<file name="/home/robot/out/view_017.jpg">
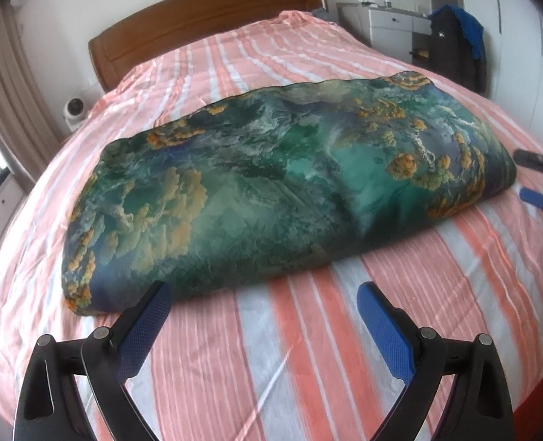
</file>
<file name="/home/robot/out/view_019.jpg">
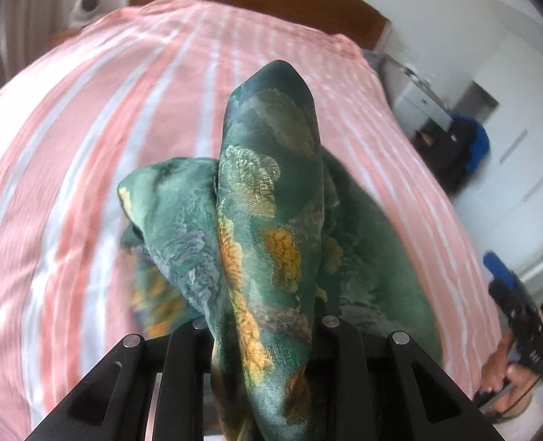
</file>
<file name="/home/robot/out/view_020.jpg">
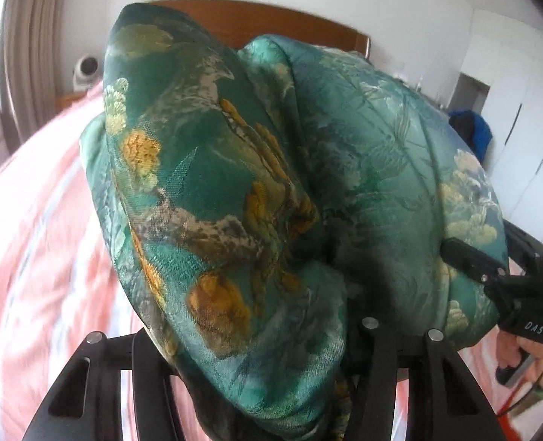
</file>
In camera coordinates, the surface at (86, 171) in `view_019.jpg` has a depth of 237 millimetres.
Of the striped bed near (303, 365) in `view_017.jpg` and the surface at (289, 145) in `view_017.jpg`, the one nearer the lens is the striped bed near (303, 365) in `view_017.jpg`.
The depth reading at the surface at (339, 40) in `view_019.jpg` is 1119 millimetres.
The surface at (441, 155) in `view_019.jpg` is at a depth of 1403 millimetres.
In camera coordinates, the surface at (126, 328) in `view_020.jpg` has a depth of 198 millimetres.
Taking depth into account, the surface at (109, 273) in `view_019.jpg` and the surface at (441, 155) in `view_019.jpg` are 1996 millimetres apart.
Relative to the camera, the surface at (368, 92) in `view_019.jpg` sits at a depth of 1052 millimetres.
